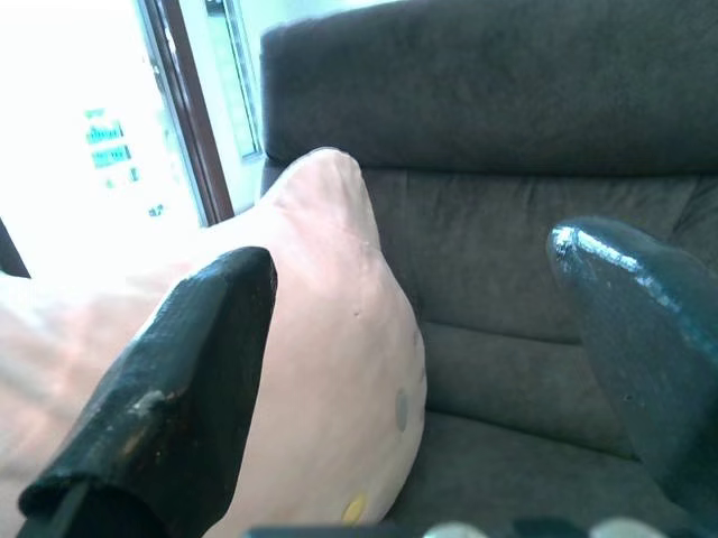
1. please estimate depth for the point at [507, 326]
0.530 meters
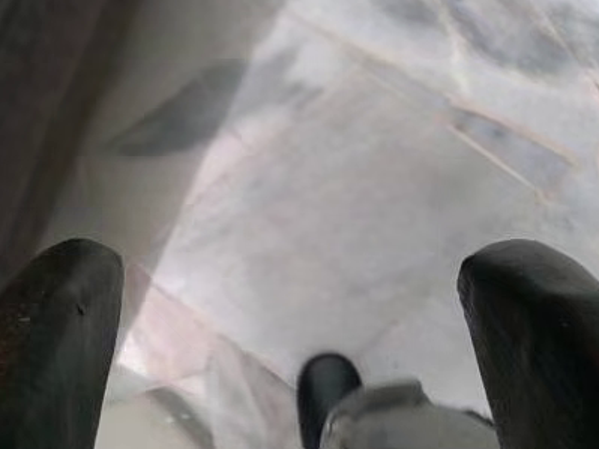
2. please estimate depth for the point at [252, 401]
0.630 meters
